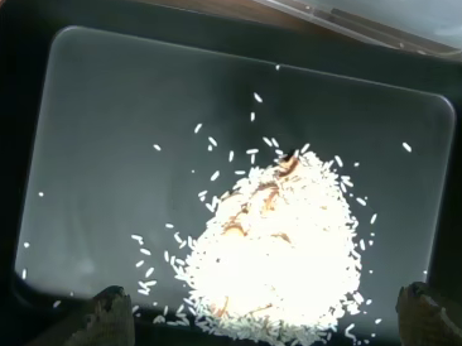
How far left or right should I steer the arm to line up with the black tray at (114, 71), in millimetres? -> 86 millimetres left, roughly.
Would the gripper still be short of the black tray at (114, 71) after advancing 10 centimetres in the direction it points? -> Yep.
